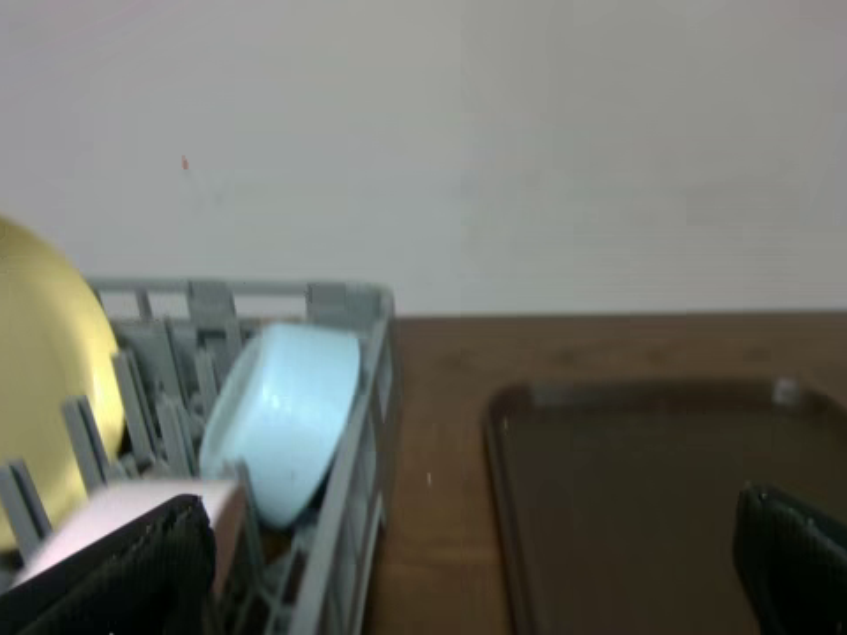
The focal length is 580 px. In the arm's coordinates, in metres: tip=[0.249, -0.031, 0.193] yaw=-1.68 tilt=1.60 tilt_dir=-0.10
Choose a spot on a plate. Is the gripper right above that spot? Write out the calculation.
Plate: at (4, 328)
Where the gripper would land: below the image
Gap right in the image: about -0.266 m
Gap up in the image: about 0.227 m
Image right, in the arm's axes = (cos(yaw), sin(yaw)) = (cos(-1.68), sin(-1.68)) = (-0.109, -0.994)
Image up, in the arm's axes = (-sin(yaw), cos(yaw)) = (0.994, -0.109)
Move = gap right * image right + gap up * image up = -0.266 * (-0.109, -0.994) + 0.227 * (0.994, -0.109) = (0.255, 0.240) m
Target = tip + move = (0.249, -0.031) + (0.255, 0.240) = (0.504, 0.209) m
Distance to move = sqrt(0.255^2 + 0.240^2) = 0.350 m
Lined up (within 0.02 m)? 0.350 >= 0.02, so no
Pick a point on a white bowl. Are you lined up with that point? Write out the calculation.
White bowl: at (281, 408)
Where the gripper would land: below the image
Gap right in the image: about -0.086 m
Gap up in the image: about 0.169 m
Image right, in the arm's axes = (cos(yaw), sin(yaw)) = (cos(-1.68), sin(-1.68)) = (-0.109, -0.994)
Image up, in the arm's axes = (-sin(yaw), cos(yaw)) = (0.994, -0.109)
Move = gap right * image right + gap up * image up = -0.086 * (-0.109, -0.994) + 0.169 * (0.994, -0.109) = (0.177, 0.067) m
Target = tip + move = (0.249, -0.031) + (0.177, 0.067) = (0.426, 0.036) m
Distance to move = sqrt(0.177^2 + 0.067^2) = 0.189 m
Lined up (within 0.02 m)? 0.189 >= 0.02, so no
